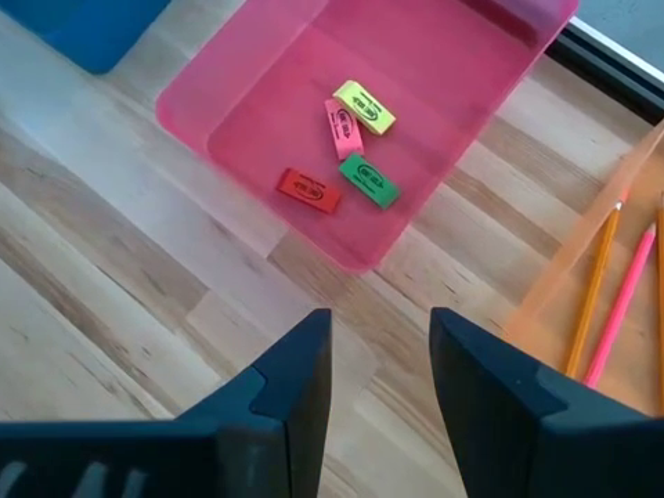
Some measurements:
- Is the spot at pixel <652, 51> less than 2 m out from the lens?
- Yes.
- In this picture, how far from the camera is the spot at pixel <609, 217>? I need it in metres.
- 0.335 m.
- Is the spot at pixel <487, 433> further away from the camera than the spot at pixel <566, 123>?
- No.
